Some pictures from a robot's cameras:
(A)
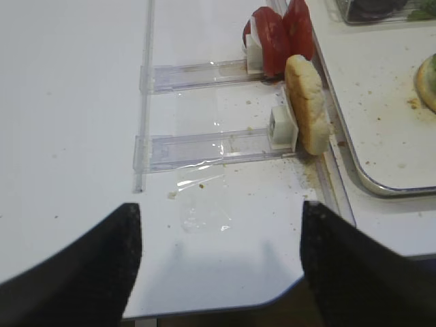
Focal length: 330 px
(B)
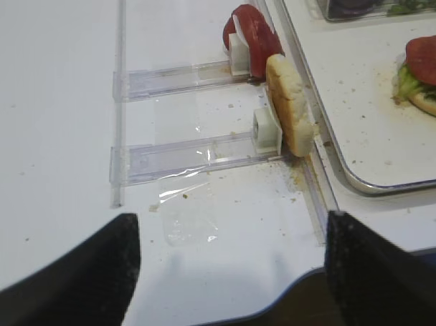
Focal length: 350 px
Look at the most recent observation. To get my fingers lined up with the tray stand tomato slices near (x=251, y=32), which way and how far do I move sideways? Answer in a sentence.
In the left-right direction, the tray stand tomato slices near (x=251, y=32) are displaced from the claw by 21 mm right.

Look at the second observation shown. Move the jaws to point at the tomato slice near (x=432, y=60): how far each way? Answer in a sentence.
To center the tomato slice near (x=432, y=60) on the tool axis, the gripper moves 191 mm right and 31 mm up.

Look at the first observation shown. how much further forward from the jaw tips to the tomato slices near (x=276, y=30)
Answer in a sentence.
Projected onto the approach axis, the distance from the fingertips to the tomato slices near (x=276, y=30) comes to 249 mm.

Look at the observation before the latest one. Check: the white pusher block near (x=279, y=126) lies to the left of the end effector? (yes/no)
no

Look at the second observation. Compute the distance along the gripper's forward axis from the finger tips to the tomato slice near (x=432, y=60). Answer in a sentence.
Along where the gripper points, the separation between its tips and the tomato slice near (x=432, y=60) is 237 mm.

